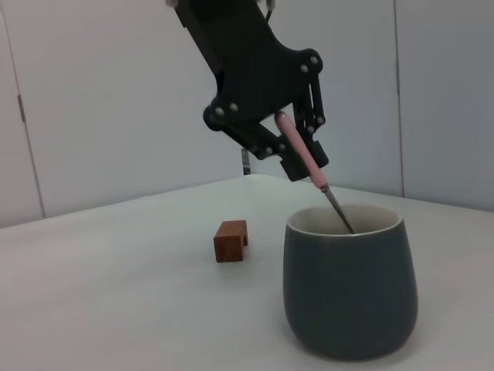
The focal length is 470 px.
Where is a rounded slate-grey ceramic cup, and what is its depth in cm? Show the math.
Location: (350, 286)
Edges: (283, 288), (414, 277)
Apparent size = √((414 - 283)² + (288 - 277)²) = 131 px
True size ≈ 8.9 cm
Distance = focal length · true size / apparent size = 470 · 8.9 / 131 = 31.9 cm
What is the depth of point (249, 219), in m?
0.681
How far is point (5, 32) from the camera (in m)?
0.764
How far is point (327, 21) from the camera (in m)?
0.755
